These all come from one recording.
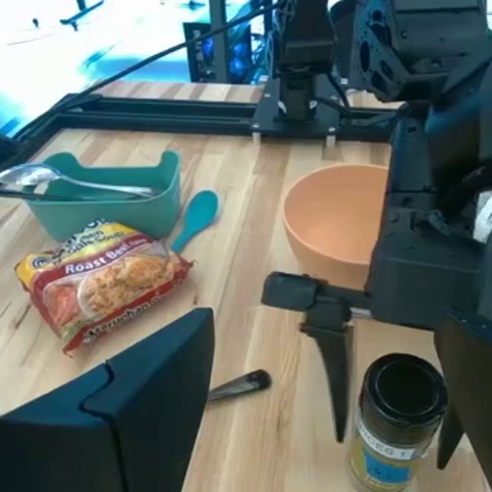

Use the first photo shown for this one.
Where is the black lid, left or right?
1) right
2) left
1) right
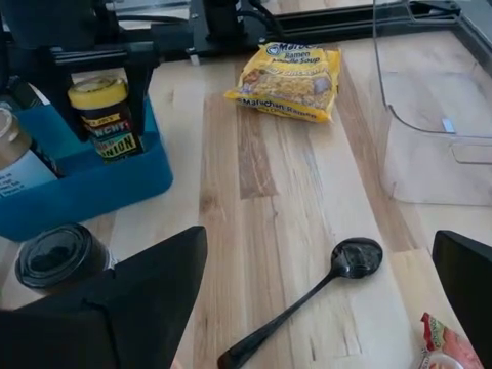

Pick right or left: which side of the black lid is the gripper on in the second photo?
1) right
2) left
1) right
